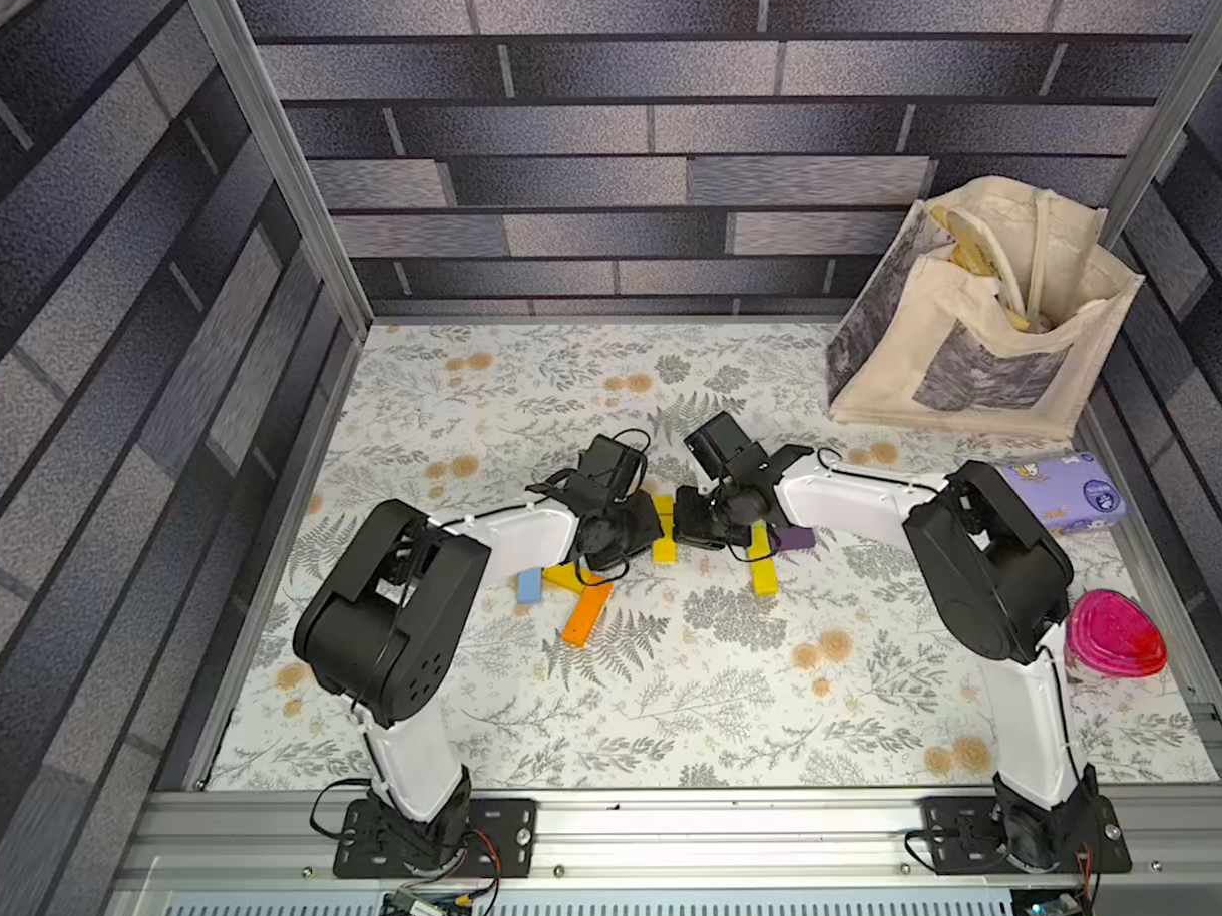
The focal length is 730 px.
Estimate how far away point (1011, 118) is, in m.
1.003
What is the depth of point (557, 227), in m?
1.136
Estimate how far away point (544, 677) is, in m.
0.862
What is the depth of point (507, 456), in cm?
106.6
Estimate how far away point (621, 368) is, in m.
1.176
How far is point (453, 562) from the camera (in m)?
0.503
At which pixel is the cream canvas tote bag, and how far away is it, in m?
(978, 314), 0.886 m
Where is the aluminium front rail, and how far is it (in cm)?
(812, 840), 76.9 cm
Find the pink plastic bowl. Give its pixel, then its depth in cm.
(1107, 629), 79.8 cm
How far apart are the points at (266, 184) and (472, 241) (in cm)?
29.0
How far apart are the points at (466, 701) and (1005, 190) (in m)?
0.993
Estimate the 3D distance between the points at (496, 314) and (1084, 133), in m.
0.947
